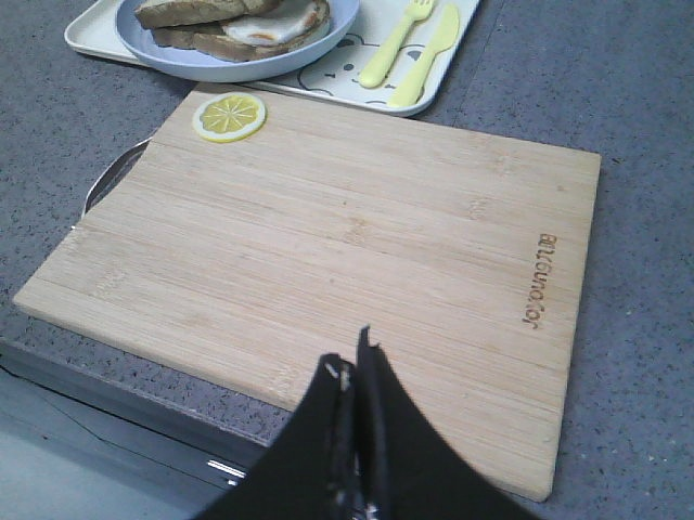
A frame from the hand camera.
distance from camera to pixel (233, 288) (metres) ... 0.334
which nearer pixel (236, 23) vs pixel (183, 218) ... pixel (183, 218)
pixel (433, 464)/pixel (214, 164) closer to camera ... pixel (433, 464)
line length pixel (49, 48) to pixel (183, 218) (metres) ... 0.294
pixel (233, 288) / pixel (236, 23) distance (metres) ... 0.250
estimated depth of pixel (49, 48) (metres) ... 0.527
